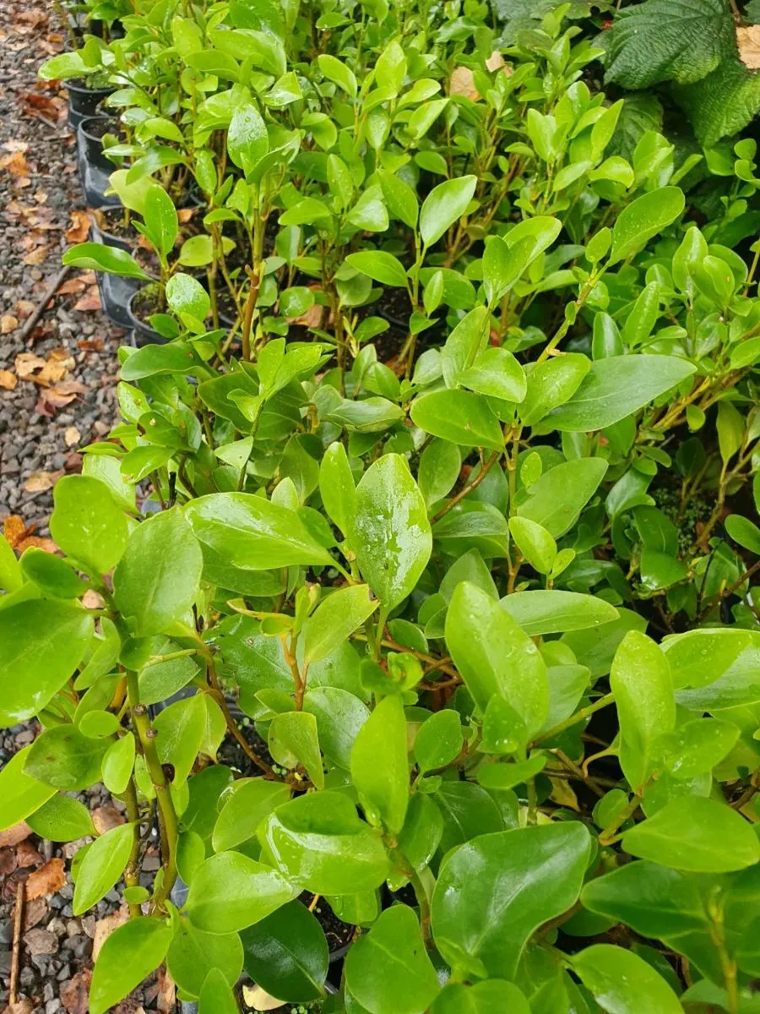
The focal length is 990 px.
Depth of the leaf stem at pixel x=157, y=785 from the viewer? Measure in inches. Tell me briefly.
Its depth is about 23.1 inches.
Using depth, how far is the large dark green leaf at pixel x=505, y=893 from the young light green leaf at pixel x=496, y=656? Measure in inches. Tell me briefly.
About 4.4 inches apart.
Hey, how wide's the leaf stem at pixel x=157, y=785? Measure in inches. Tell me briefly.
Best guess: 0.3 inches.
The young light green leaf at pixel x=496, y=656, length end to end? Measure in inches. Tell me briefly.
Around 3.1 inches long.
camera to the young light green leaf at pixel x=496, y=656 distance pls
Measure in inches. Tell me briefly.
19.3 inches, roughly.
